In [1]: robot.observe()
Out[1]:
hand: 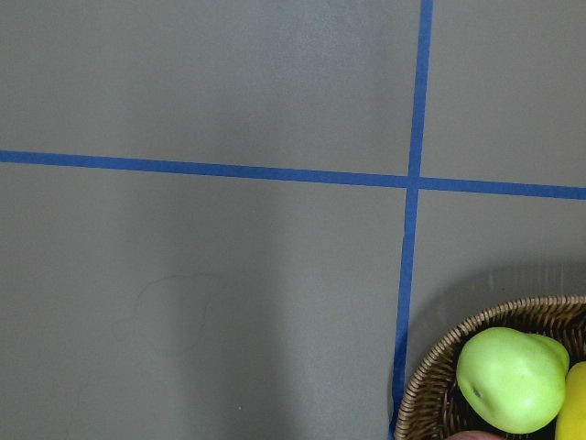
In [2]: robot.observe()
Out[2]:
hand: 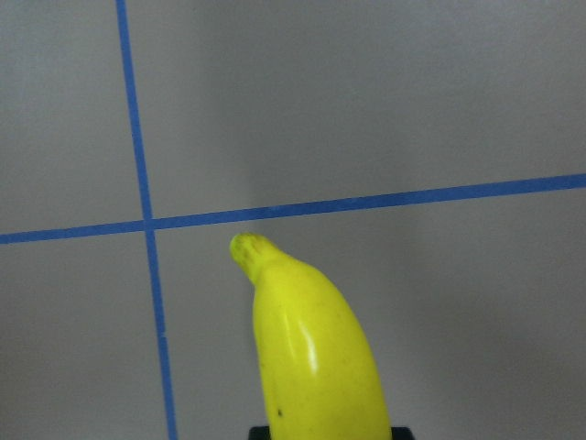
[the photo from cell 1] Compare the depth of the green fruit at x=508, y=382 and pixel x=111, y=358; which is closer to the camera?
Between pixel x=111, y=358 and the green fruit at x=508, y=382, the nearer to the camera turns out to be the green fruit at x=508, y=382.

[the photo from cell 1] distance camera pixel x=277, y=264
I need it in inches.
The z-distance from the camera to pixel x=277, y=264 is 14.2 inches.

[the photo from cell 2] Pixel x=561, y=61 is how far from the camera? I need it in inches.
The distance from the camera to pixel x=561, y=61 is 11.9 inches.

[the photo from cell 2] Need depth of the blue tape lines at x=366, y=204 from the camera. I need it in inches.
Relative to the camera, the blue tape lines at x=366, y=204 sits at a depth of 13.5 inches.

